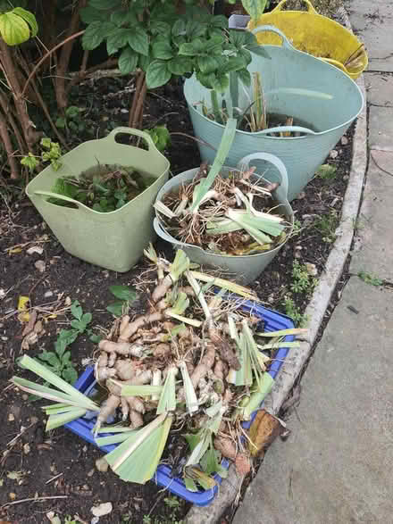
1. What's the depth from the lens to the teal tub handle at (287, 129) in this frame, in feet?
around 4.7 feet
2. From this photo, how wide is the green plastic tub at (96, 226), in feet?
around 1.1 feet
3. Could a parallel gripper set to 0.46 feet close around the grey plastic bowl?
no
